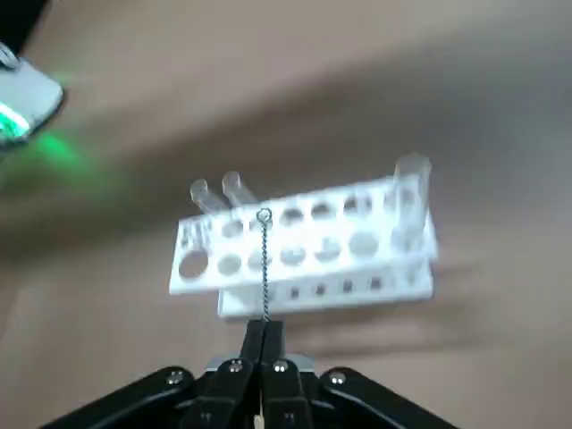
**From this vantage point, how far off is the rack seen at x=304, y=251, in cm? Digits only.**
26

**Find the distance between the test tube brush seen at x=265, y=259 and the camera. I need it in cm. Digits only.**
25

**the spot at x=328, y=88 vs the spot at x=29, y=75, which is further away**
spot at x=29, y=75

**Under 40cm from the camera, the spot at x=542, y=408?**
yes

